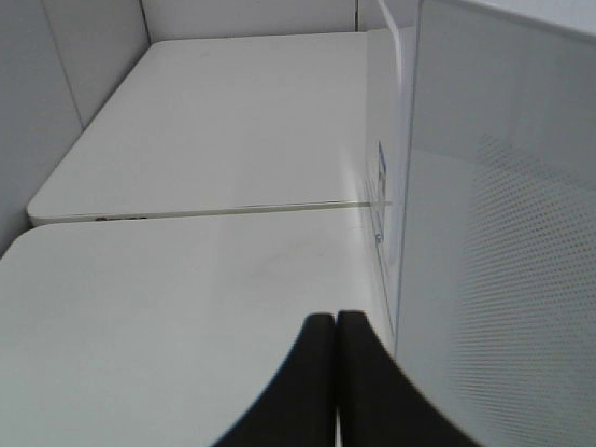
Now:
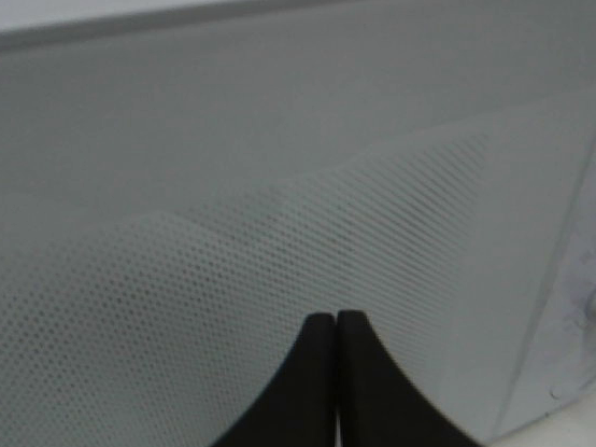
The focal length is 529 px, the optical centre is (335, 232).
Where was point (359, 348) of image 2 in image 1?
on the gripper
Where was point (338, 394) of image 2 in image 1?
on the gripper
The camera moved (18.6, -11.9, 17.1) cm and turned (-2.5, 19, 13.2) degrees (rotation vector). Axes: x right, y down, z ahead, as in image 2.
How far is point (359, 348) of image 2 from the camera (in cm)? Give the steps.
Same point in image 1: it moves with the camera, so can't triangulate
Depth ≈ 9.9 cm
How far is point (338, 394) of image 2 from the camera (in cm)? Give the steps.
Same point in image 1: it moves with the camera, so can't triangulate
Depth ≈ 10.5 cm
